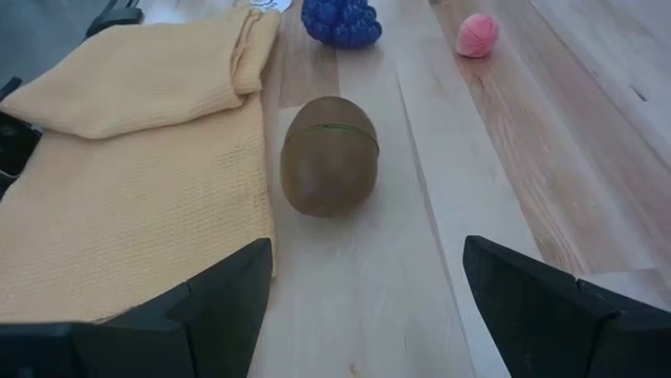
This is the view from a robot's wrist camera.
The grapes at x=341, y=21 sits 25 cm from the camera.
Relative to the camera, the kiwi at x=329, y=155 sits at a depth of 16 cm.
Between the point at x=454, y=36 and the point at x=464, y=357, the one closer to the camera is the point at x=464, y=357.
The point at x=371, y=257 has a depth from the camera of 17 cm.
